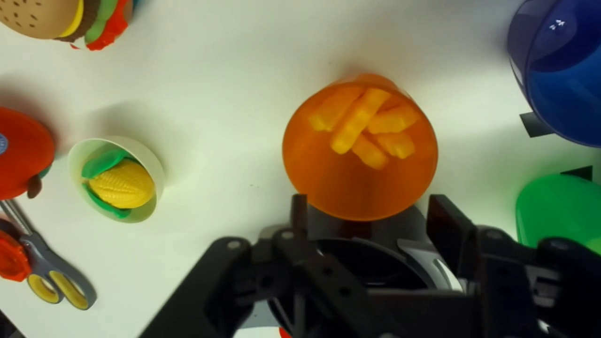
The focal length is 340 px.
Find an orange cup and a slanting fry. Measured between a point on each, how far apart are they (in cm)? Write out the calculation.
Orange cup: at (359, 193), depth ≈ 21.0 cm
Slanting fry: at (364, 108), depth ≈ 20.3 cm
Offset across the image ≈ 5.0 cm
Depth offset = 21.0 − 20.3 = 0.7 cm
Total distance = √(offset across the image² + depth offset²) = √(5.0² + 0.7²) = 5.0 cm
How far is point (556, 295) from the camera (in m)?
0.113
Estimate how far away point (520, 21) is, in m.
0.173
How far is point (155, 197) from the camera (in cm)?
28.5
